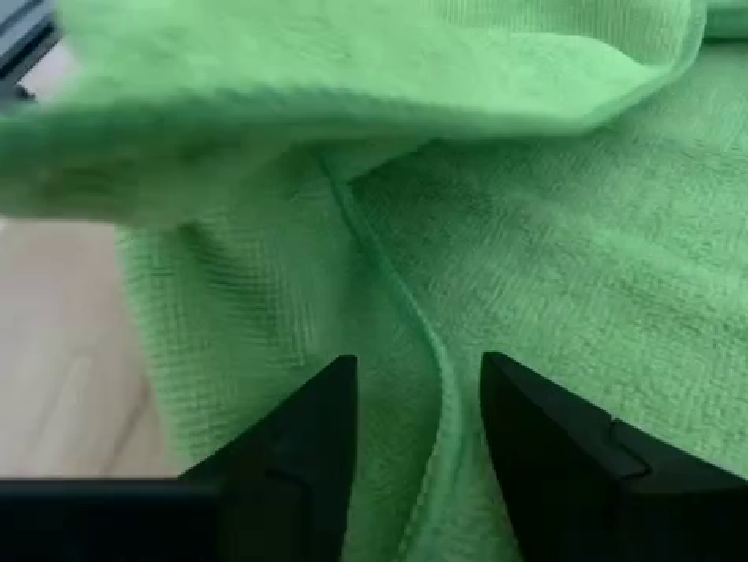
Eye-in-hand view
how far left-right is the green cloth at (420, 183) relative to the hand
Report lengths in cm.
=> 0.5 cm to the right
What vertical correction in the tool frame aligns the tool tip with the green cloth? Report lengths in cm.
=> 3.1 cm up
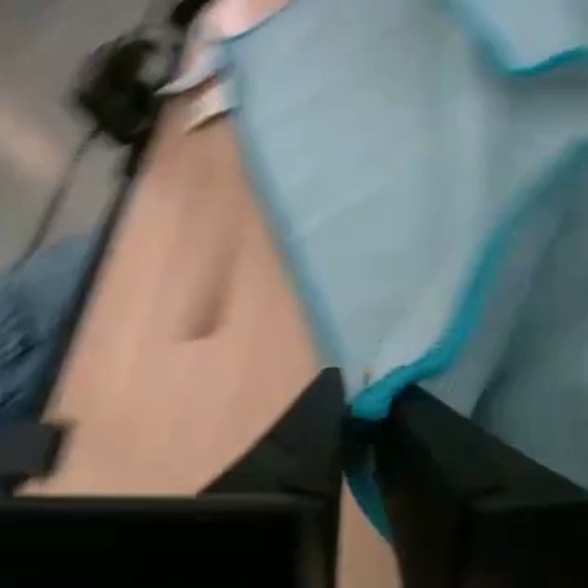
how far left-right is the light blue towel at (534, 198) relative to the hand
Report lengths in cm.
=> 6.4 cm to the right
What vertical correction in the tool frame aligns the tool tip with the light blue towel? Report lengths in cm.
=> 2.6 cm up
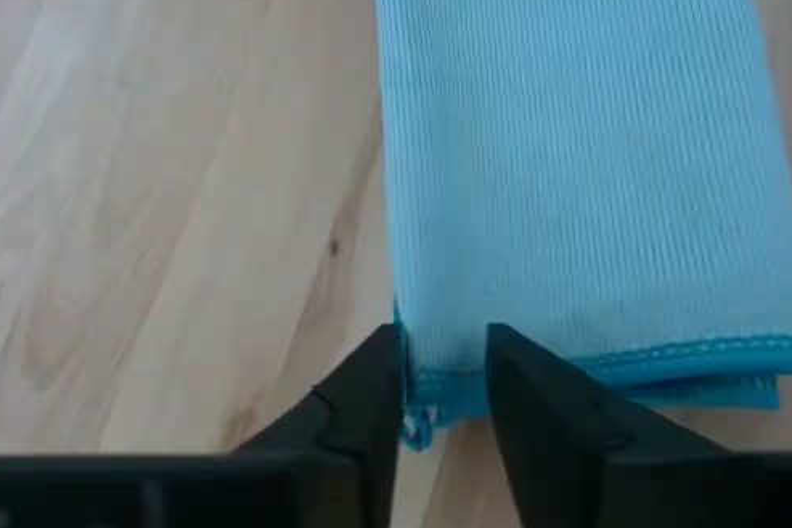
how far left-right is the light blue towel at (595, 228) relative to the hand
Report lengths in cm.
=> 3.4 cm to the right
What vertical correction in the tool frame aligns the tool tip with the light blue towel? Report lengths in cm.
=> 2.2 cm up
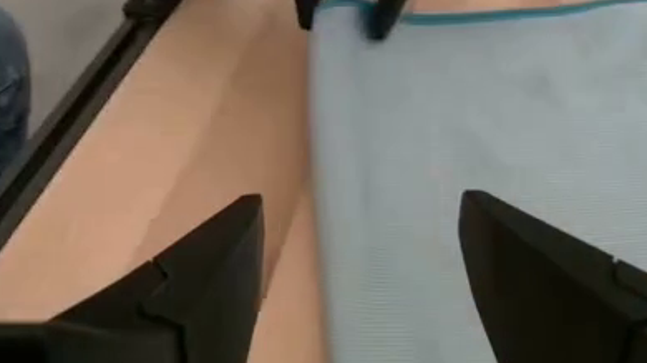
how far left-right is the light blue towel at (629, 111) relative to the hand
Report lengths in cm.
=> 12.1 cm to the right
